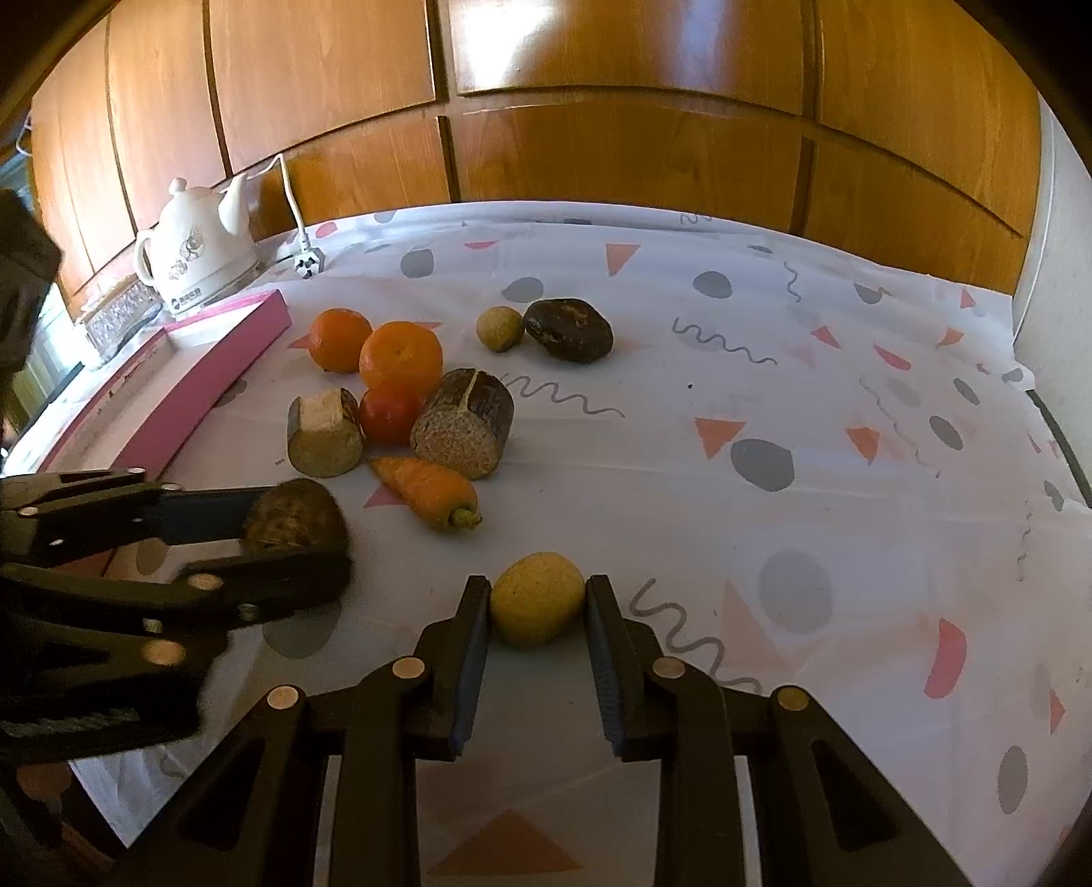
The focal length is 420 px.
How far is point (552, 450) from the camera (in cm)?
17.0
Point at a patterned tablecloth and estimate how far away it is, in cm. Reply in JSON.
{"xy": [784, 381], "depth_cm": 19.8}
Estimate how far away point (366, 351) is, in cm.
18.1
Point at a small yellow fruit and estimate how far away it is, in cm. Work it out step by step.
Pixel: (536, 599)
Opposite edges: (516, 562), (556, 635)
Span in pixels = √((556 − 516)² + (635 − 562)²) = 83 px
Real span ≈ 2.3 cm
Depth = focal length × real span / span in pixels = 420 × 2.3 / 83 = 11.6 cm
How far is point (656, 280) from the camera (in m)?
0.27
